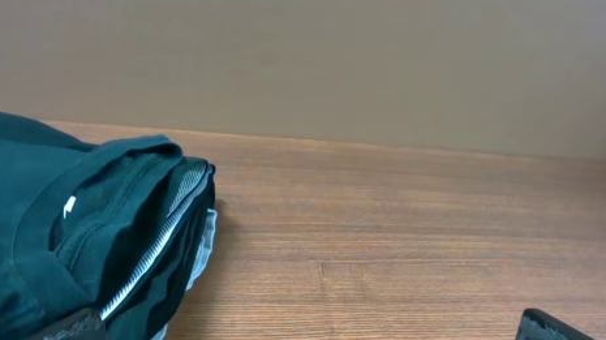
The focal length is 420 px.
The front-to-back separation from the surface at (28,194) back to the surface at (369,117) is 35.1 centimeters.
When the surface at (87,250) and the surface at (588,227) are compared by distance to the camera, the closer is the surface at (87,250).
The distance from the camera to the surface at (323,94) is 60.1 centimeters.
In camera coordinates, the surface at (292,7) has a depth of 53.9 centimeters.
